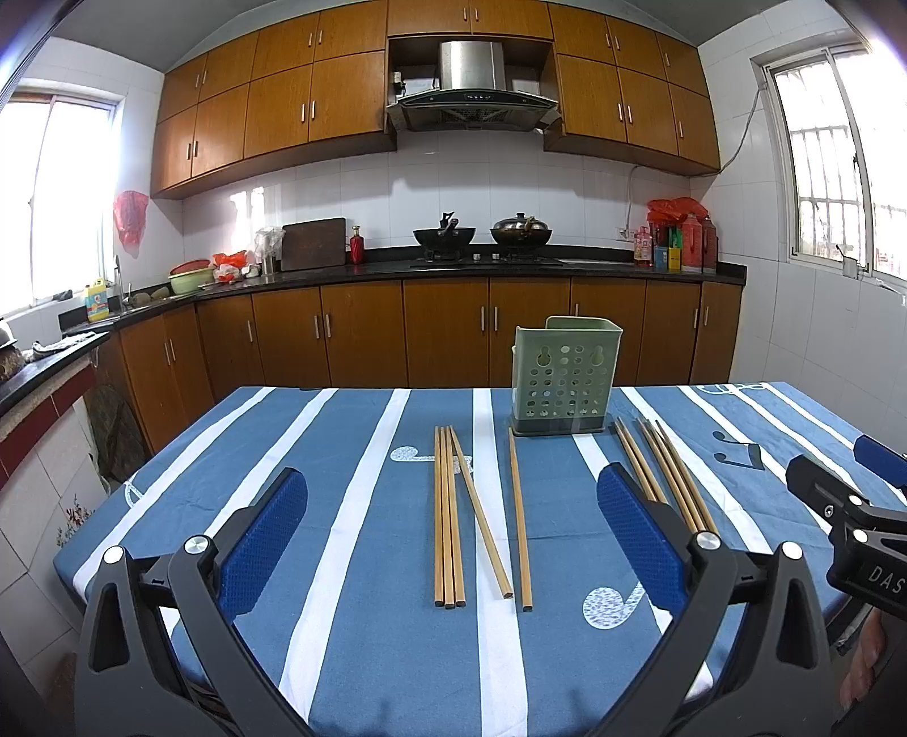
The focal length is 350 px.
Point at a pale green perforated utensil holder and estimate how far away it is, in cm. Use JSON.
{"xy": [565, 361], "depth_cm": 40.1}
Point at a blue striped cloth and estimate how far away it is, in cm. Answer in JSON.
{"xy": [344, 625], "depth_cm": 18.8}
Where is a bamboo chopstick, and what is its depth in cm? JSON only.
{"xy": [515, 469], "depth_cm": 36.4}
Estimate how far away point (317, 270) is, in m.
1.724
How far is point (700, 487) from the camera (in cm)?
30.0
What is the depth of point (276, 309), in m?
1.478
